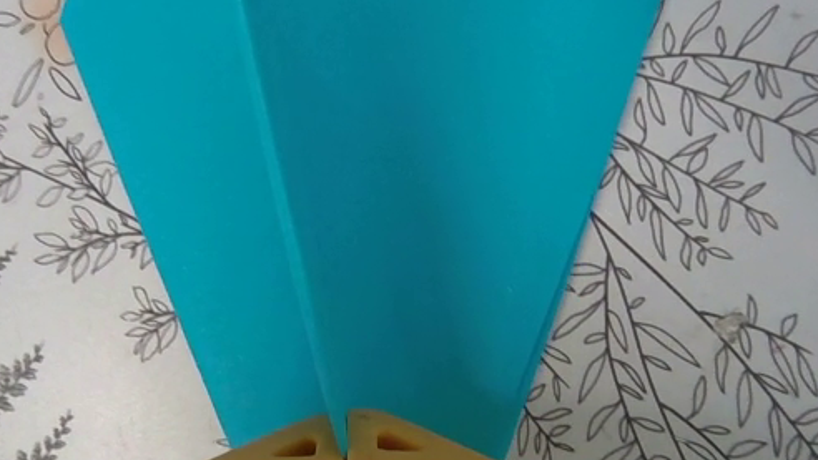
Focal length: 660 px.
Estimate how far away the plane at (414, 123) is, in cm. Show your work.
Physical span ~ 8.7 cm
Edge pixels: (93, 106), (614, 135)
Span in the image = sqrt((614 - 93)**2 + (135 - 106)**2) = 522 px
Depth = focal length * physical span / span in the image = 660 * 8.7 / 522 = 11.0 cm
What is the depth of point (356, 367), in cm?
9.7
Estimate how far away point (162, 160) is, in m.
0.111
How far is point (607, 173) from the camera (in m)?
0.099
